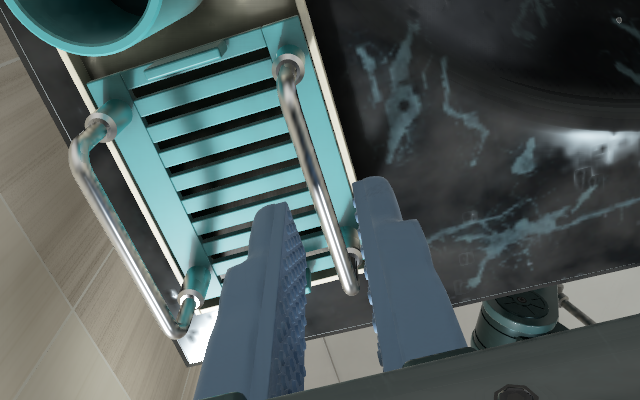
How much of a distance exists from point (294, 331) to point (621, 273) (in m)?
1.379

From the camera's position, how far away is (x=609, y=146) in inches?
8.65

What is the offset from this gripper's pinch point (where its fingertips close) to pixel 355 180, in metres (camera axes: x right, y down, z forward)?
(0.012, -0.014, 0.058)

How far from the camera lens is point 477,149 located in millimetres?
219

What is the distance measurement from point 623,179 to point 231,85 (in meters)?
0.177

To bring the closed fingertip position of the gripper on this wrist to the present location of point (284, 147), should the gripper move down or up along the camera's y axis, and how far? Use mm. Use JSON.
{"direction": "up", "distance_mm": 27}

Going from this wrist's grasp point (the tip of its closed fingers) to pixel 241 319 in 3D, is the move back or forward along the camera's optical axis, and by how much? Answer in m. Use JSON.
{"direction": "back", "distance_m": 0.049}

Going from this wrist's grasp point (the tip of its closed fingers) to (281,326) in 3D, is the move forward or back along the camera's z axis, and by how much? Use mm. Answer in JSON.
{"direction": "back", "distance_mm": 48}

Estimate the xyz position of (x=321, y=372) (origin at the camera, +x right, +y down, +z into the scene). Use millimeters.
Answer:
(4, 476, 1391)

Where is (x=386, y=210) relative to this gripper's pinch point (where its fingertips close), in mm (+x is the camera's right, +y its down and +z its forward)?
(14, -3, -26)

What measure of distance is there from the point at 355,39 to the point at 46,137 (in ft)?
2.147

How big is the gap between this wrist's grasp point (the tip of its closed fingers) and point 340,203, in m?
0.063

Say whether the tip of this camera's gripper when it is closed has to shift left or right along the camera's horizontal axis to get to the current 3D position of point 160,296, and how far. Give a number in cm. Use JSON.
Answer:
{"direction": "left", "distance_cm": 6.0}

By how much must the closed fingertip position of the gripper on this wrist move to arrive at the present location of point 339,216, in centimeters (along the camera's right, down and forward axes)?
(0.6, 0.1, 6.5)

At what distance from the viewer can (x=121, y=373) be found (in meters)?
0.749

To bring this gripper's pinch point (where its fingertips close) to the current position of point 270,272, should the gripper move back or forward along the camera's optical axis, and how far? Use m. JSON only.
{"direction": "back", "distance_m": 0.035}

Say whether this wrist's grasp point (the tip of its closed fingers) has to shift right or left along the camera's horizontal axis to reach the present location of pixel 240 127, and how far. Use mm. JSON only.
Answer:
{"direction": "left", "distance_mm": 34}

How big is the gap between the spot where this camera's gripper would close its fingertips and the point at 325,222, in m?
0.015

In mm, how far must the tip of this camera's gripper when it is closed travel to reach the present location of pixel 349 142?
72

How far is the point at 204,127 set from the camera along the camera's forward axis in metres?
0.199
